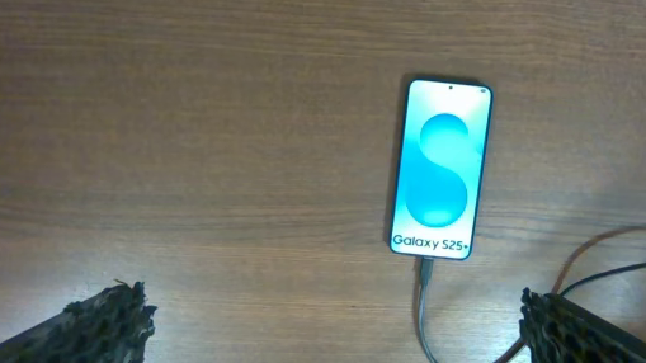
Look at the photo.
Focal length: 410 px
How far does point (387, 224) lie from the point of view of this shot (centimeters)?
Depth: 38.2 cm.
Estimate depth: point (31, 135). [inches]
I'd say 15.2 in.
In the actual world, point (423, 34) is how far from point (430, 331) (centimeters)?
Looks like 27.7 cm.
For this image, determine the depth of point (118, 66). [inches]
Its depth is about 14.7 in.
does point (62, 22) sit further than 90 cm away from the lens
no
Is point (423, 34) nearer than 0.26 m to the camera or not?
no
